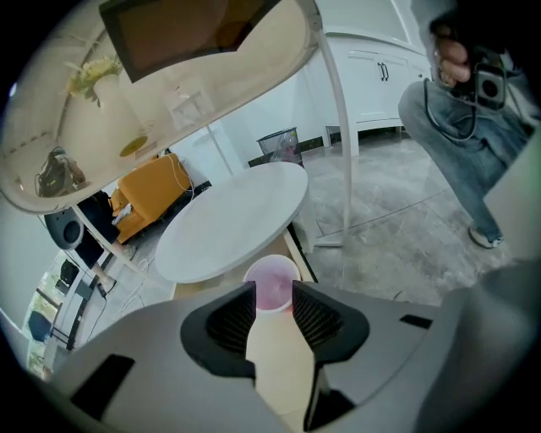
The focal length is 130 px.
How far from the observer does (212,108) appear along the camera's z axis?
0.367 metres

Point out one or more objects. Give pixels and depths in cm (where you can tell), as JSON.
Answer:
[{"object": "pink cup", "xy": [272, 282]}, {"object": "bin", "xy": [282, 146], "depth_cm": 61.3}, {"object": "orange sofa", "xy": [148, 191]}]

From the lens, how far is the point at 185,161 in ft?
3.544

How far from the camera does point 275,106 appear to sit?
0.849 m

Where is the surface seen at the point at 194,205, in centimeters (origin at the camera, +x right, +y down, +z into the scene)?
(-26.3, -4.5, 39.2)

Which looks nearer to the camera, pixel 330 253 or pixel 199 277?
pixel 199 277

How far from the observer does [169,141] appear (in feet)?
1.248

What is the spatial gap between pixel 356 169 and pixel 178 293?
2.689 feet

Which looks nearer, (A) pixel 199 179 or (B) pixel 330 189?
(B) pixel 330 189

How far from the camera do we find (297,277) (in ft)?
0.436

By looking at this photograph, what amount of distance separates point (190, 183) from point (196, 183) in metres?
0.080

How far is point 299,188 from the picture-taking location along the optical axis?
0.223m

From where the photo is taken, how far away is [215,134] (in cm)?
72.0

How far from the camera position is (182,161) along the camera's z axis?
3.461ft

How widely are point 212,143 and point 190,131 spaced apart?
0.404 m

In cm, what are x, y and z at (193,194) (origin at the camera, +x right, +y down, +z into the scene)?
(-87.4, -27.1, 127.8)

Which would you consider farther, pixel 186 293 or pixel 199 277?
pixel 186 293

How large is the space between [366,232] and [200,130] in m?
1.056
